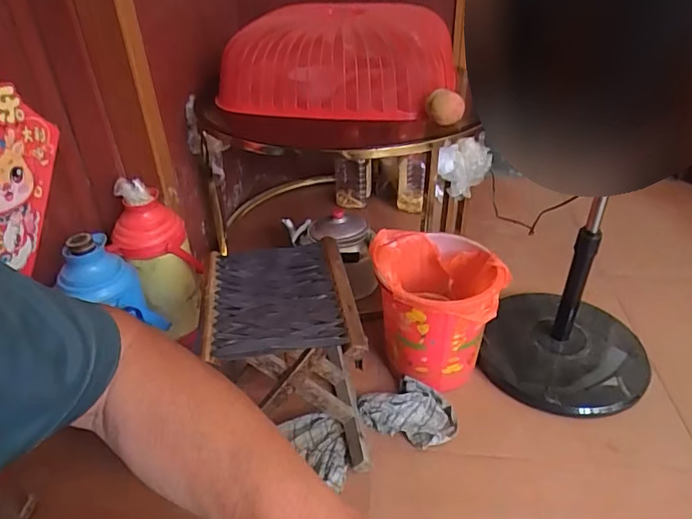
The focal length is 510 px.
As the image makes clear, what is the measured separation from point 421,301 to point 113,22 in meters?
0.715

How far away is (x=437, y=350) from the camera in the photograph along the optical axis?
0.999 metres

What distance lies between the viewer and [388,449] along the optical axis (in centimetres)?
97.6

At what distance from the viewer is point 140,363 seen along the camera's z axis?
358mm

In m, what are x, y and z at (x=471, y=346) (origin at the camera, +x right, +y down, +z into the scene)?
(0.249, 0.172, 1.021)

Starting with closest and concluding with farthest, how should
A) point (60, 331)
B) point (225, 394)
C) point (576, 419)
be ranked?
point (60, 331)
point (225, 394)
point (576, 419)

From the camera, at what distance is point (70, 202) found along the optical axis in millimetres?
1019

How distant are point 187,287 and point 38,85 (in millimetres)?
482

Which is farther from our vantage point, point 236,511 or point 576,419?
point 576,419

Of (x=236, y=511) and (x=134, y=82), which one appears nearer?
(x=236, y=511)

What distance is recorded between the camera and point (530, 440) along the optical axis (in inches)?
38.63

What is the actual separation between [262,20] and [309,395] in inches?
32.98

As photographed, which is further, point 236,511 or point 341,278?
point 341,278

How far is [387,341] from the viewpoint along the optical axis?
3.478 ft

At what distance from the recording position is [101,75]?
3.051 ft

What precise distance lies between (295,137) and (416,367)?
0.580 m

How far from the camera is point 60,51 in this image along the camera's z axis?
894 millimetres

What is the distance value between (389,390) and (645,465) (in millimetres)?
473

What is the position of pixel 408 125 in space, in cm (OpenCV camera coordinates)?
(14.0, -30.2, 114.8)

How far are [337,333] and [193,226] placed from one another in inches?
27.98

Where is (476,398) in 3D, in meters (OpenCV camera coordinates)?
(0.274, 0.291, 1.084)

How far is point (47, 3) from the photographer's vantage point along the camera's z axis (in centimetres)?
84.0

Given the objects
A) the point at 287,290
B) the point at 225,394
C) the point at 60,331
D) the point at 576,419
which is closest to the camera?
the point at 60,331
